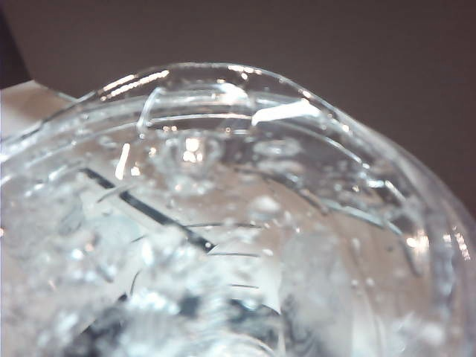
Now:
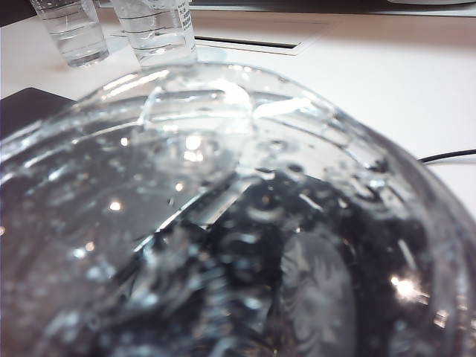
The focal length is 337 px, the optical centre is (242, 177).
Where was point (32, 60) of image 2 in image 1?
out of view
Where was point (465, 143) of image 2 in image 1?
out of view
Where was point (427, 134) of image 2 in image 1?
out of view
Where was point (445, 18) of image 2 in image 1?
[383, 233]
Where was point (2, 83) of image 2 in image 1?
out of view
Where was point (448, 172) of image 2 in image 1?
out of view
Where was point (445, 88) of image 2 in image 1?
out of view
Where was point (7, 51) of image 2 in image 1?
out of view
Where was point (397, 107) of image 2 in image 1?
out of view
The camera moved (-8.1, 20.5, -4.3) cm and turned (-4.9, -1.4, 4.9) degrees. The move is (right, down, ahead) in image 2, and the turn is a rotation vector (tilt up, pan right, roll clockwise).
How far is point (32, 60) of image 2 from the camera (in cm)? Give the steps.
In image 1: out of view, so can't triangulate
Depth by eye ≈ 58.4 cm
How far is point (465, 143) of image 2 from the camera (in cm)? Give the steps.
In image 1: out of view, so can't triangulate
Depth by eye ≈ 22.8 cm
